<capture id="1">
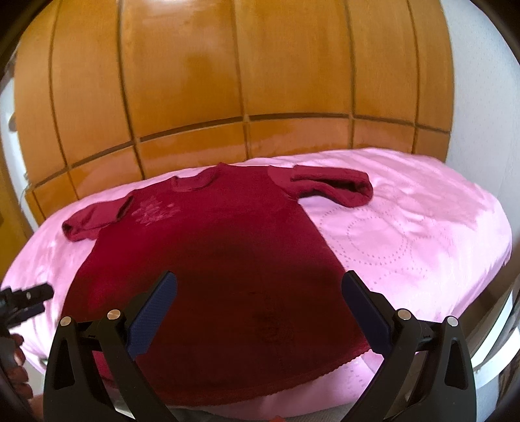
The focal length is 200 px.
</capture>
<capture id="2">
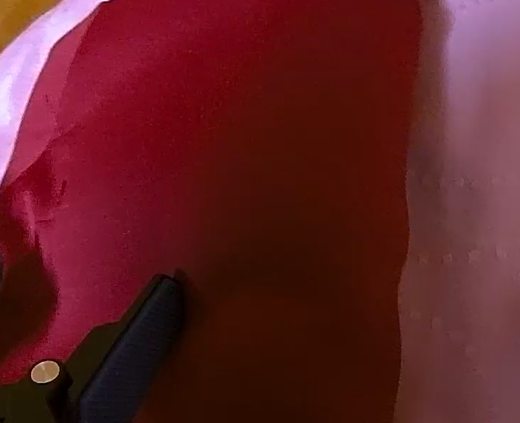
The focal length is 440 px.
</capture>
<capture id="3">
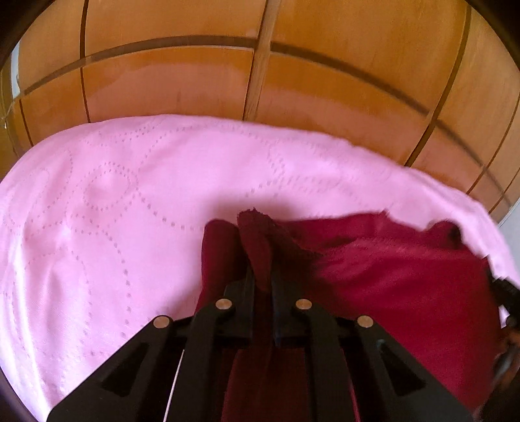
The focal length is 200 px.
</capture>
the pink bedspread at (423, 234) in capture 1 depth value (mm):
302
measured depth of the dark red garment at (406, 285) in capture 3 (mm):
134
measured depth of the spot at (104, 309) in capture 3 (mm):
93
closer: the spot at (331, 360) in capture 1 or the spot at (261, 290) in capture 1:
spot at (331, 360) in capture 1
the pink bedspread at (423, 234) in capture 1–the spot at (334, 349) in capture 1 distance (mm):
298
